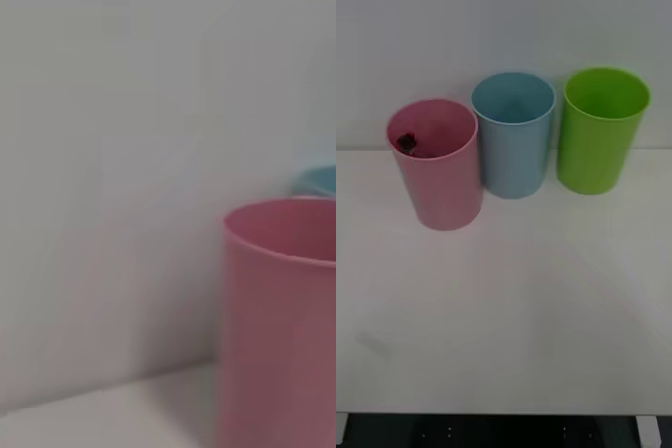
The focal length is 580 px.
Does the pink bin seen at (321, 354) fall at a range of less than 28 centimeters from the camera? Yes or no? -> no
Please compare pixel (126, 61) and pixel (320, 401) and say which is nearer to the camera. -> pixel (320, 401)
Say which is more distant from the camera: pixel (87, 18) or pixel (191, 210). -> pixel (191, 210)
